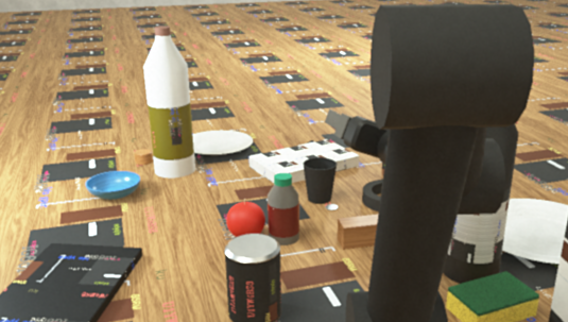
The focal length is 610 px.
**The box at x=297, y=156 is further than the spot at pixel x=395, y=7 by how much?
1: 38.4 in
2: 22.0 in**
1

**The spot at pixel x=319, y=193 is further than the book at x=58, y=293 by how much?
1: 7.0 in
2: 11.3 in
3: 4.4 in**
2

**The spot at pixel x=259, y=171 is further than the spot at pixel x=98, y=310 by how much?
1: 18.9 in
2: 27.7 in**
1

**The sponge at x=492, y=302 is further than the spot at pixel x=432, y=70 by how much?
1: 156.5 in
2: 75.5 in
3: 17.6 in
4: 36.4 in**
3

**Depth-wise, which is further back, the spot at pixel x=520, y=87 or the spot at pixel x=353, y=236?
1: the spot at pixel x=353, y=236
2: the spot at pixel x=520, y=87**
1

